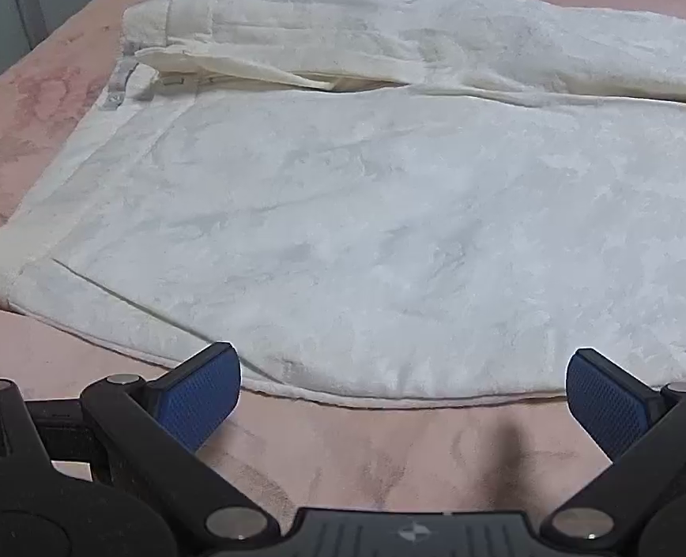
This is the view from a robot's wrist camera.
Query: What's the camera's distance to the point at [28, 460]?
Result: around 0.073 m
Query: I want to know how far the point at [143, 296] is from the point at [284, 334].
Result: around 0.067 m
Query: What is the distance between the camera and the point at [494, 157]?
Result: around 0.283 m
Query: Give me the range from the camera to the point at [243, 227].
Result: around 0.266 m
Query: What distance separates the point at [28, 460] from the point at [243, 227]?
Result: around 0.199 m
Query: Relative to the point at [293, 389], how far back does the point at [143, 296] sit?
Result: around 0.033 m
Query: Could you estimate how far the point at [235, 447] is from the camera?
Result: around 0.195 m
